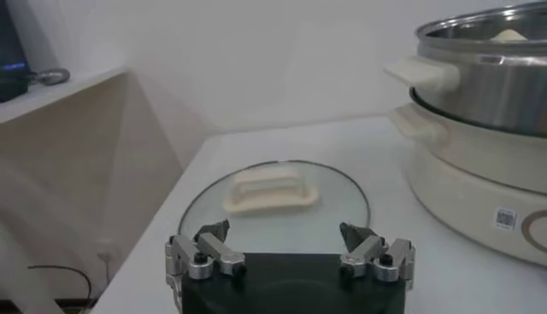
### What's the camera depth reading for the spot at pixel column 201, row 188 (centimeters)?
51.8 cm, roughly.

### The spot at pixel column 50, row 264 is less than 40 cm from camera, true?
no

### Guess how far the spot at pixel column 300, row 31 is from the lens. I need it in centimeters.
Around 60.0 cm.

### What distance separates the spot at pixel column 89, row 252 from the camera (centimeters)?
Somewhere near 101.9 cm.

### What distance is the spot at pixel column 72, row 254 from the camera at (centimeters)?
Around 103.7 cm.

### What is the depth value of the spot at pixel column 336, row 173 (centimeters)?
That's 48.1 cm.

